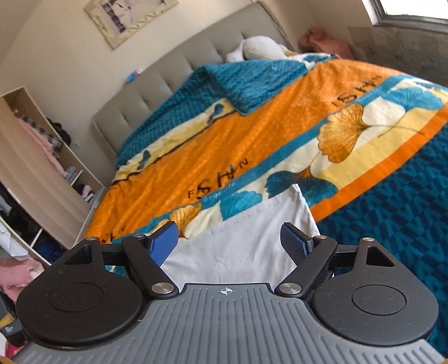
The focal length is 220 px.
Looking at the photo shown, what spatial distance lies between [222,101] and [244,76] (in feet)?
0.696

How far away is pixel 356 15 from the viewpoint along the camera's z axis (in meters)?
0.972

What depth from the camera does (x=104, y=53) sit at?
1533 millimetres

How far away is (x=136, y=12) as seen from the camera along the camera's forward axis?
1.366 m

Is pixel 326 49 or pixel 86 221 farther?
pixel 86 221

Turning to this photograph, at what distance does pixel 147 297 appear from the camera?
0.058 meters

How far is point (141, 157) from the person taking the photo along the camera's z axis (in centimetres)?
144.9

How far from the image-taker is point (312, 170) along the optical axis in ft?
1.589

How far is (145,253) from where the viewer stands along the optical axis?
3.10 inches

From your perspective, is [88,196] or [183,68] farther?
[88,196]

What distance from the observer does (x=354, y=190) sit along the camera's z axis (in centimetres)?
37.5

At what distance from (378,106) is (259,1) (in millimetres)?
1547

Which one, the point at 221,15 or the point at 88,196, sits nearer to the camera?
the point at 221,15

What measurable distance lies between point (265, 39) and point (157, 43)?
950mm

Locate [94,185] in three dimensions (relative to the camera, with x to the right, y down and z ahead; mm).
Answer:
(-1424, 41, 2079)

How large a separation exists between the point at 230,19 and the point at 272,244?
176.2 centimetres

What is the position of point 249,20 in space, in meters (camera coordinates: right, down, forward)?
(0.196, -1.291, 1.366)
